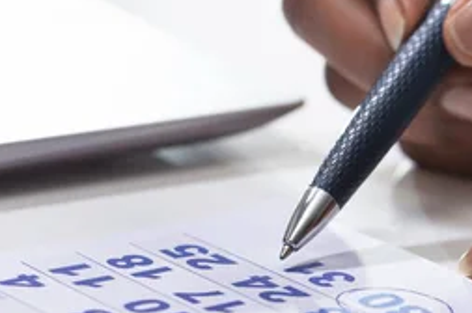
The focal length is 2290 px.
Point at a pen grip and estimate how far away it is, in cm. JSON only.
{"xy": [388, 108], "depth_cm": 59.7}
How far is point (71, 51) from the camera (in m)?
0.68
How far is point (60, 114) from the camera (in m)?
0.62
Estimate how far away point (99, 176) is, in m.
0.64
